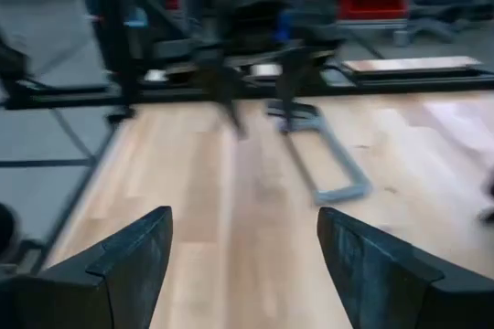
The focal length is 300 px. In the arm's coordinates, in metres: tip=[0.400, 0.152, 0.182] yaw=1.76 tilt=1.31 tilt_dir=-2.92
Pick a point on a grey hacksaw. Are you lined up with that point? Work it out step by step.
Grey hacksaw: pixel (331, 176)
Spot straight below the gripper: below the image
Offset right in the image ≈ 0.122 m
Offset up in the image ≈ 0.240 m
Image right, in the arm's axes = (cos(yaw), sin(yaw)) = (cos(1.76), sin(1.76)) = (-0.188, 0.982)
Image up, in the arm's axes = (-sin(yaw), cos(yaw)) = (-0.982, -0.188)
Move = offset right × image right + offset up × image up = 0.122 × (-0.188, 0.982) + 0.240 × (-0.982, -0.188) = (-0.259, 0.075) m
Goal = tip + move = (0.400, 0.152) + (-0.259, 0.075) = (0.141, 0.227) m
Length of the move = √((-0.259)² + 0.075²) = 0.270 m
Lined up (within 0.02 m)? 0.270 ≥ 0.02, so no
